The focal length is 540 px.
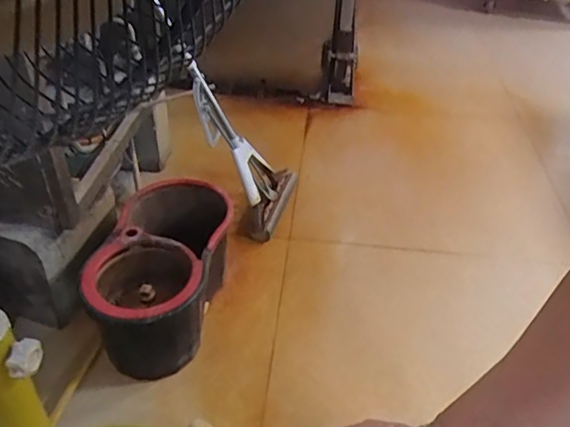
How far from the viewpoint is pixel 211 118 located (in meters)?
1.370

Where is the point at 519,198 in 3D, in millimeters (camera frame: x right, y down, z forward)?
(763, -49, 1748)

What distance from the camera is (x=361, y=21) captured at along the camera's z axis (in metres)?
2.502

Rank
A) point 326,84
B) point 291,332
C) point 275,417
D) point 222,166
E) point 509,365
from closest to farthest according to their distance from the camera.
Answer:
point 509,365
point 275,417
point 291,332
point 222,166
point 326,84

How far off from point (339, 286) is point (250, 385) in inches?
14.15

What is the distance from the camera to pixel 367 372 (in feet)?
3.791

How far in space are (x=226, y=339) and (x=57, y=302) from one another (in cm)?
37.7

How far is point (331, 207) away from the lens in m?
1.600

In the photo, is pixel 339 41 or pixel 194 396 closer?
pixel 194 396

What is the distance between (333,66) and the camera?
195.6 centimetres

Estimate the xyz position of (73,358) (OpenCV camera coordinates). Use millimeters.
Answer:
(-450, 307, 1141)

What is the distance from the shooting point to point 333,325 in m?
1.233

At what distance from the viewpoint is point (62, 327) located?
121.3cm

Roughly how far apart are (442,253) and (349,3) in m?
0.959

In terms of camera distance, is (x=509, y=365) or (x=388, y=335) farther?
(x=388, y=335)

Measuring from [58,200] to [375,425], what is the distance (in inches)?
31.79

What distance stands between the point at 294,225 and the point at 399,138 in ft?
2.394

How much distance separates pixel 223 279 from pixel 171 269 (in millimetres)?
155

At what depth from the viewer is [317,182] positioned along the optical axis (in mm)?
1650

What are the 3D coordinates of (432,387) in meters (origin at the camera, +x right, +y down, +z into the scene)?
(0.323, 0.381, 1.176)

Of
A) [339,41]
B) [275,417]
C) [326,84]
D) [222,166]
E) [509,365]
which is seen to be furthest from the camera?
[326,84]

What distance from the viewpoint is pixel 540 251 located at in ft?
5.022

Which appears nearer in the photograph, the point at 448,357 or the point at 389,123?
the point at 448,357
